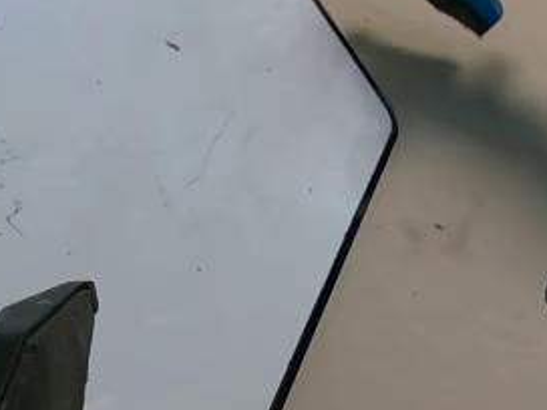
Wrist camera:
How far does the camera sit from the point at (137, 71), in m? 0.119 m.
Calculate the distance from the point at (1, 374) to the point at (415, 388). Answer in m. 0.074 m or so.
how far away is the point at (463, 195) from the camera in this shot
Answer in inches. Roughly 6.5 in from the viewpoint.
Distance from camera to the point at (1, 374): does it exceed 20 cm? No
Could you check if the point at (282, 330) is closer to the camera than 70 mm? No
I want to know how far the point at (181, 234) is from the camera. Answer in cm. It's 11.3 cm away.
